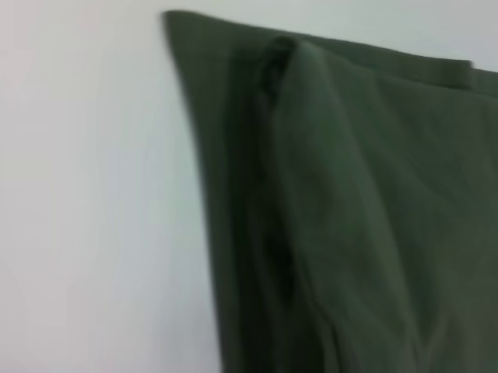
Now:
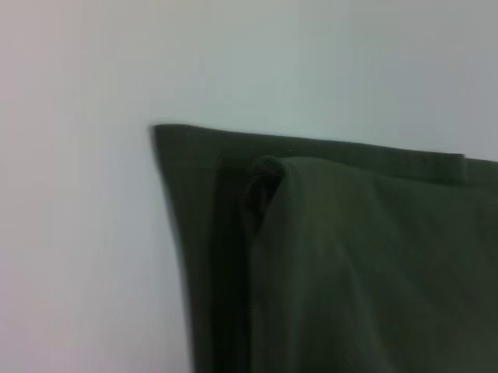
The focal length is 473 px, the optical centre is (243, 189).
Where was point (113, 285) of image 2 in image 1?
[137, 153]
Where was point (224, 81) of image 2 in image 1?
out of view
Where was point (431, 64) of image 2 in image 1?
out of view
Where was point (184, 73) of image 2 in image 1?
out of view
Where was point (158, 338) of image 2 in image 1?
[179, 204]
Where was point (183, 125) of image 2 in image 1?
[196, 11]
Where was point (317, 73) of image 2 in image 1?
out of view
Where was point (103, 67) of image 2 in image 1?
out of view
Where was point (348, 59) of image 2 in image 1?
out of view
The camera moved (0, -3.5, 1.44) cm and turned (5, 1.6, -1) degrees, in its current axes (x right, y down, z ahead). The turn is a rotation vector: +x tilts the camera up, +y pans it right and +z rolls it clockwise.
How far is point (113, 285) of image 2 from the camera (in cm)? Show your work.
In image 1: (137, 153)
Lens distortion: small
Without the rotation = (137, 153) rotated by (-5, -1.6, 1) degrees = (124, 192)
Disparity in y = 192 − 285 = -93 px
Pixels from centre = 192 − 189 = 3 px
Depth = (focal length × move down − pixels from centre × move ahead) / disparity = (473 × (-3.5) − 3 × 1.44) / (-93) = (-1655.5 − 4.32) / (-93) = -1659.82 / (-93) = 17.8 cm
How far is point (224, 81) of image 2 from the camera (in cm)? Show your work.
In image 1: out of view, so can't triangulate
Depth ≈ 23.6 cm
